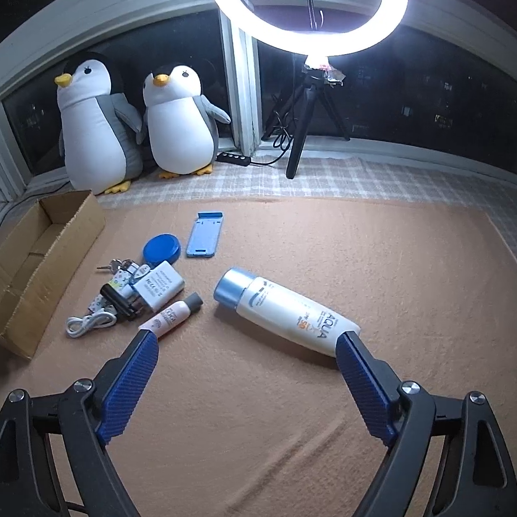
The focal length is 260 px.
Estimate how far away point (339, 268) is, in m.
0.286
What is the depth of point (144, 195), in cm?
42.8
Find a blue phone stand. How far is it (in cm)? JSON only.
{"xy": [205, 236], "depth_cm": 33.1}
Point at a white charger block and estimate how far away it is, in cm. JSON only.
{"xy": [159, 284], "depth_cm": 25.9}
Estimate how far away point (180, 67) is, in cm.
32.6
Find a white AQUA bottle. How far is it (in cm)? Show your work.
Position in the image: (286, 312)
Endpoints: (275, 335), (296, 292)
Span in pixels = sqrt((296 - 275)**2 + (335 - 292)**2) = 48 px
Physical span ~ 4.3 cm
Depth = focal length * physical span / span in pixels = 260 * 4.3 / 48 = 23.3 cm
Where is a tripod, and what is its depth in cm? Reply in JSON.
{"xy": [305, 115], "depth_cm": 36.8}
